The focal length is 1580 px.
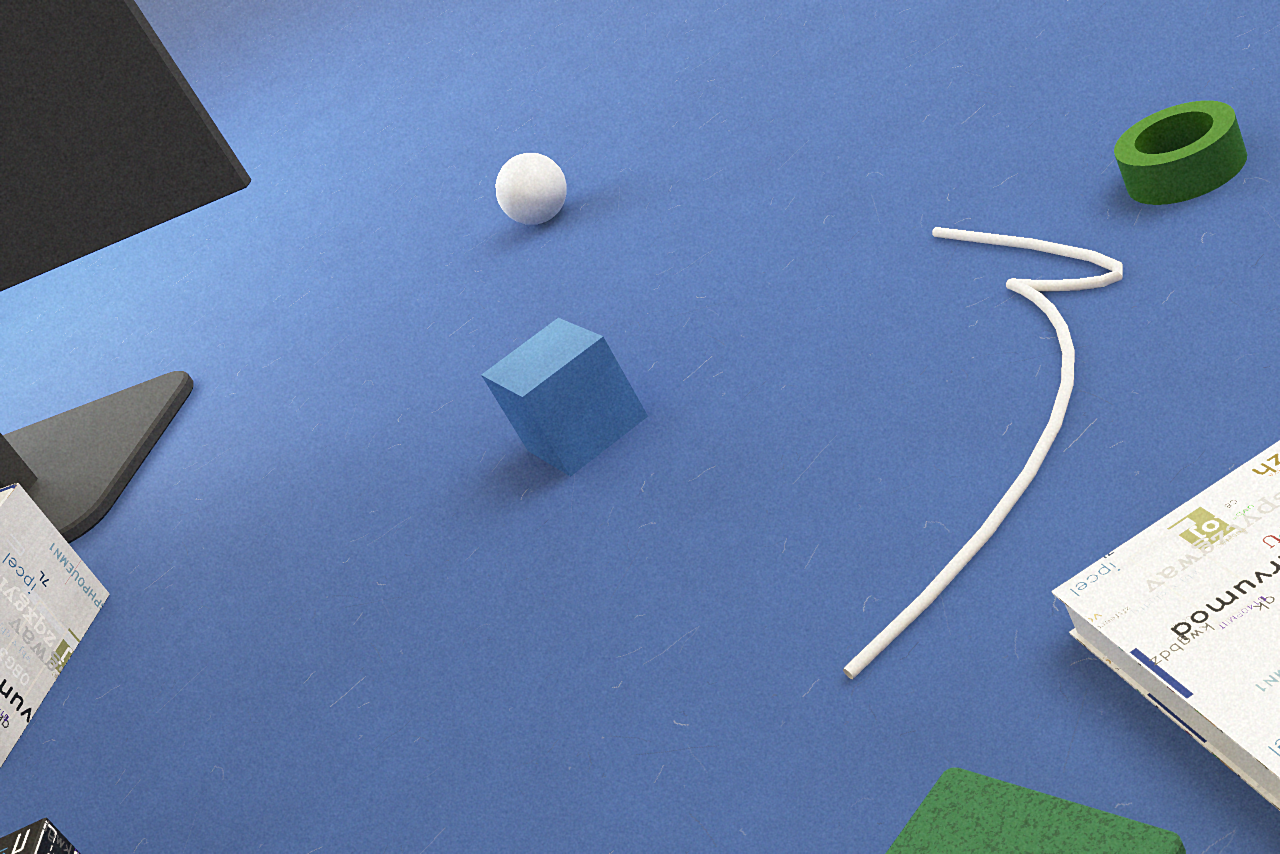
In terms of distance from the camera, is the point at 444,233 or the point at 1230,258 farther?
the point at 444,233

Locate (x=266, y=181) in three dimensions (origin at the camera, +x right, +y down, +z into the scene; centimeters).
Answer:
(-31.8, -20.9, 134.4)

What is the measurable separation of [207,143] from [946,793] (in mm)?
563

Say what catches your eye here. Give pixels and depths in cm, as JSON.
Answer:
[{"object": "ball", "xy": [531, 188], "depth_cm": 92.9}]

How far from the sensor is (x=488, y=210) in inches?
40.25

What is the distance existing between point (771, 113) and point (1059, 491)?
456mm

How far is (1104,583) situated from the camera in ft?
1.500

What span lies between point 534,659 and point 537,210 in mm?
408

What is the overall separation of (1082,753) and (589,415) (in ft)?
1.005

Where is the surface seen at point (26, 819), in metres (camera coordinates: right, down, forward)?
(-0.259, 0.166, 0.667)

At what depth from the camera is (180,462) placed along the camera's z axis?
0.914 metres

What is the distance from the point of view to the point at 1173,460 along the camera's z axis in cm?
51.5

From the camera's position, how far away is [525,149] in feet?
3.574

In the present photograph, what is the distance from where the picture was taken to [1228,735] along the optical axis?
1.290 feet

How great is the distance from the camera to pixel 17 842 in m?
0.527

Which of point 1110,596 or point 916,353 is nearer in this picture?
point 1110,596

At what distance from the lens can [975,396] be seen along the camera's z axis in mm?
597

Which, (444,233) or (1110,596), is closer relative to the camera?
(1110,596)
